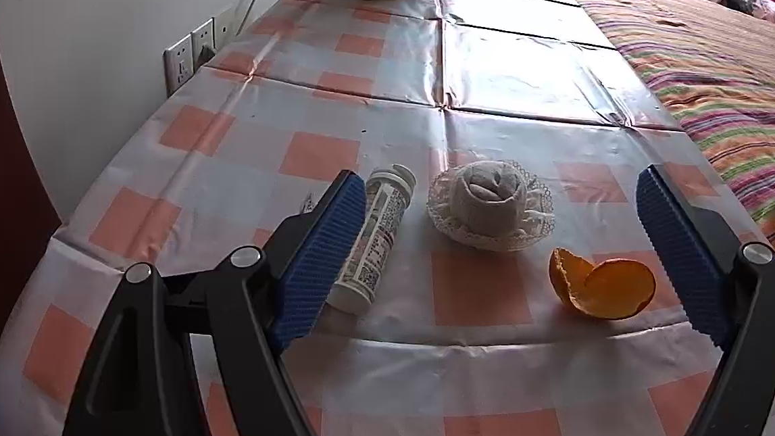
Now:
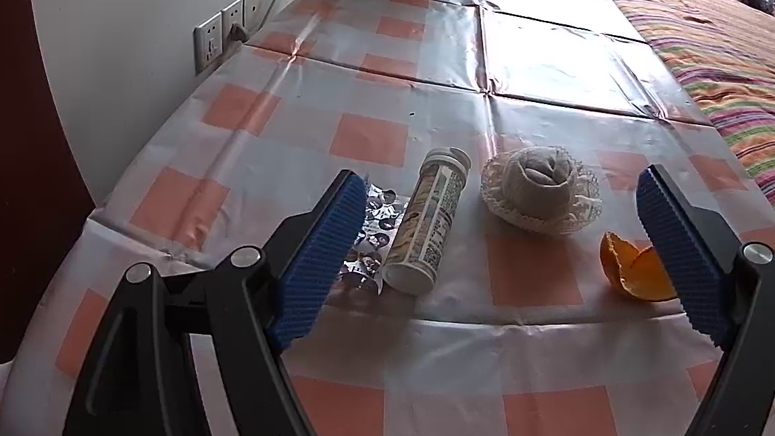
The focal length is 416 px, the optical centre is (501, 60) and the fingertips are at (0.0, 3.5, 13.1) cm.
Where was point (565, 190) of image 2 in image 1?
[511, 205]
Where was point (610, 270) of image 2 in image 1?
[559, 288]
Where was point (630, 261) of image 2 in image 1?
[583, 277]
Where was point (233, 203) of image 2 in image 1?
[184, 222]
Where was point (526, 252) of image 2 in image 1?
[473, 270]
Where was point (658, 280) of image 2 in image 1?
[619, 295]
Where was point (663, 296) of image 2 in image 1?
[623, 313]
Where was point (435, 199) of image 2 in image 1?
[374, 217]
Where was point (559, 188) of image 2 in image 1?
[504, 204]
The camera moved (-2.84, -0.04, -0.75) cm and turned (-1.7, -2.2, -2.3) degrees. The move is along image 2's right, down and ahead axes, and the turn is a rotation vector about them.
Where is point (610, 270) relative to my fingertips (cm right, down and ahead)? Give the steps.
In image 1: (559, 288)
Lens distortion: too large to triangulate
Estimated depth: about 21.9 cm
Right of the camera: about 6.5 cm
Down from the camera: about 12.5 cm
From the fingertips = (right, down, depth) - fingertips = (6.5, 12.5, 21.9) - (0.0, 3.5, 13.1) = (6.5, 9.0, 8.8) cm
Would closing now pinch that exact spot? no
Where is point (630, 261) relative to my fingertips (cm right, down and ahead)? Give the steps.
In image 1: (583, 277)
Lens distortion: too large to triangulate
Estimated depth: about 23.1 cm
Right of the camera: about 8.2 cm
Down from the camera: about 12.6 cm
From the fingertips = (right, down, depth) - fingertips = (8.2, 12.6, 23.1) - (0.0, 3.5, 13.1) = (8.2, 9.1, 10.0) cm
Would closing now pinch that exact spot? no
